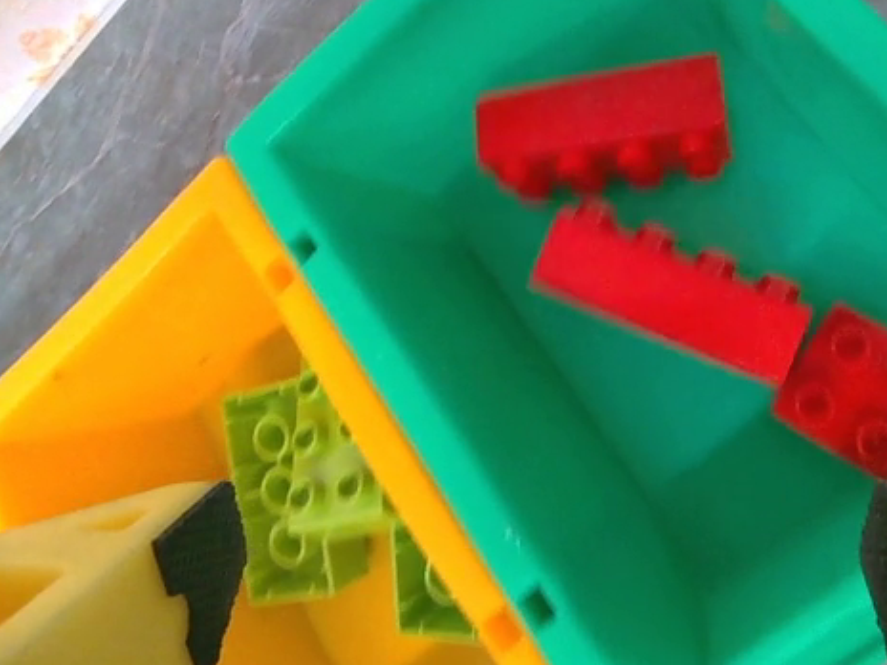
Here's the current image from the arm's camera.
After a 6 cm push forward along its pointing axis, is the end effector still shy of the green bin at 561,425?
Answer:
Yes.
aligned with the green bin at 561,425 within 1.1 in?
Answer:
No.
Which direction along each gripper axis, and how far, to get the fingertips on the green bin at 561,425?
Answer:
Right 0.3 cm, down 5.6 cm, forward 8.4 cm.
